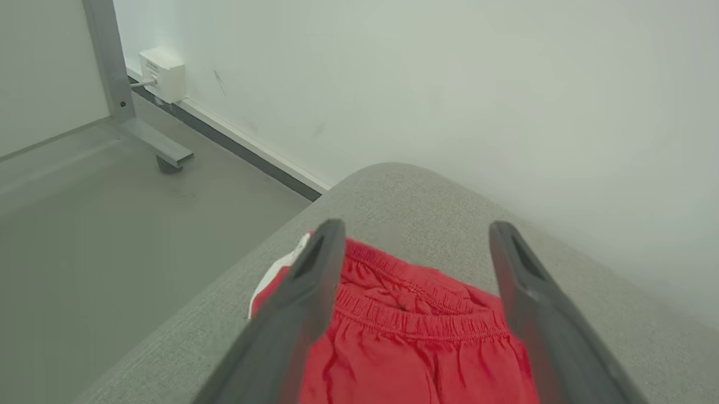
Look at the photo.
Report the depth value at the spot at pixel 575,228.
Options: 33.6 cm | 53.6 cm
53.6 cm

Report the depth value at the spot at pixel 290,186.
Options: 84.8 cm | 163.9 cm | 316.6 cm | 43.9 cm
84.8 cm

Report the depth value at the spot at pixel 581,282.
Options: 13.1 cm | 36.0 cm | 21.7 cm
36.0 cm

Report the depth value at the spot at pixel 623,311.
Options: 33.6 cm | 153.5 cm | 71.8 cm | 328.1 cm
33.6 cm

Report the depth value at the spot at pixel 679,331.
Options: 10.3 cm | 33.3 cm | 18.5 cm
33.3 cm

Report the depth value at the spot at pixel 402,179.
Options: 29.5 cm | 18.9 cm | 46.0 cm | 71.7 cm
46.0 cm

